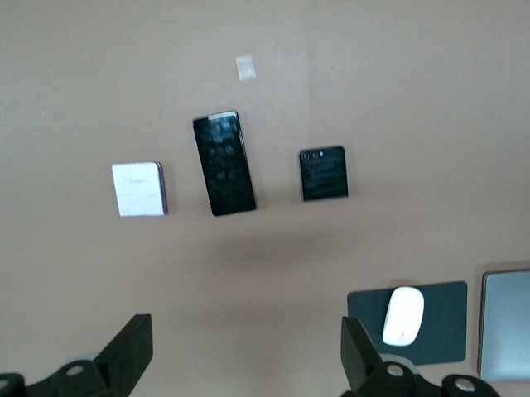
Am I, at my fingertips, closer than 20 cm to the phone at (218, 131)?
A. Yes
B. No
B

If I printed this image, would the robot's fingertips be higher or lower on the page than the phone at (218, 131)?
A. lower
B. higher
A

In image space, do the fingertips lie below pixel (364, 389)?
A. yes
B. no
B

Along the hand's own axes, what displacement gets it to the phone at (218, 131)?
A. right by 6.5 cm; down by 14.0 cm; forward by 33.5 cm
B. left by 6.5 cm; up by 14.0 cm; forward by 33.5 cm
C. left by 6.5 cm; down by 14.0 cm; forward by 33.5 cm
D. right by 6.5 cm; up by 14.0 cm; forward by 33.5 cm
B

